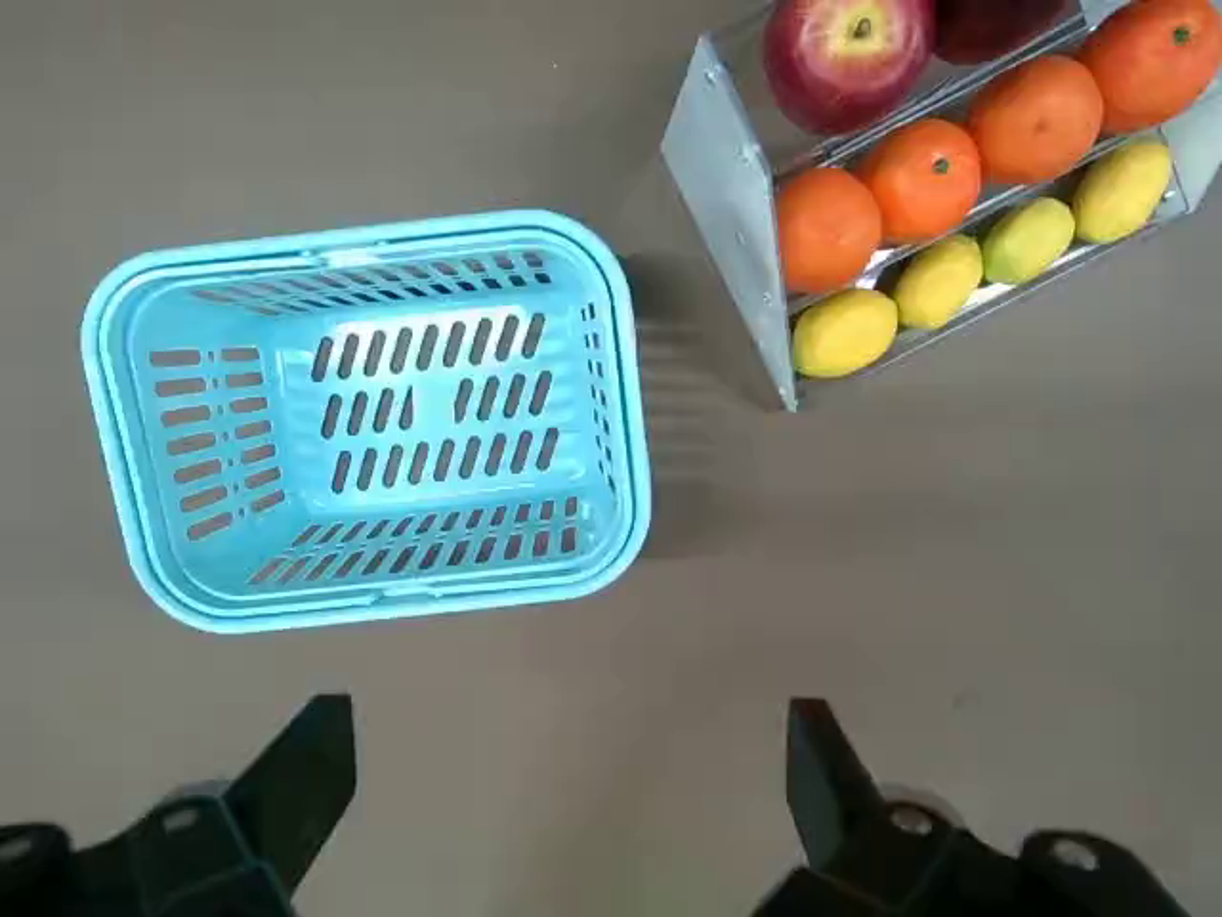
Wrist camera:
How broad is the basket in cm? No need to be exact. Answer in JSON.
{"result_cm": 32}
